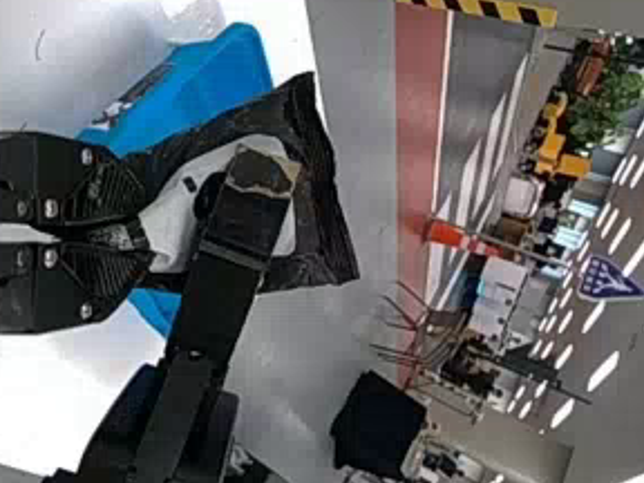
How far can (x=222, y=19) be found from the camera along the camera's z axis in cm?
48.3

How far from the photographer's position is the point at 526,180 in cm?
880.7

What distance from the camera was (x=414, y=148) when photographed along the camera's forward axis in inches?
151.88

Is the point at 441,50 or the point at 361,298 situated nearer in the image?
the point at 441,50

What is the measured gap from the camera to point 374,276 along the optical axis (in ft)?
13.741

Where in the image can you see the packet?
(323, 195)

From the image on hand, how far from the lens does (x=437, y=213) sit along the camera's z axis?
5266mm

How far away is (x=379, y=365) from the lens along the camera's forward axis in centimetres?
555.5

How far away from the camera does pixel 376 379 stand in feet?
15.715

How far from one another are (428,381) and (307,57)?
7215 mm

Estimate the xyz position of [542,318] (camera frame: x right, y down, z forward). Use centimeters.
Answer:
(386.9, 136.1, 871.9)

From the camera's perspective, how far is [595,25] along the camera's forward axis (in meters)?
2.155

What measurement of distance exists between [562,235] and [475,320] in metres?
2.526

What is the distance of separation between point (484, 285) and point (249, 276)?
28.172 feet

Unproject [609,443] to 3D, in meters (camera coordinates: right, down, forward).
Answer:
(3.173, 2.244, 5.514)

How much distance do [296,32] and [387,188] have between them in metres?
3.101

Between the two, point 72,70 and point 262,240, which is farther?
point 72,70

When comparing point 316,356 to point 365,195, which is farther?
point 316,356
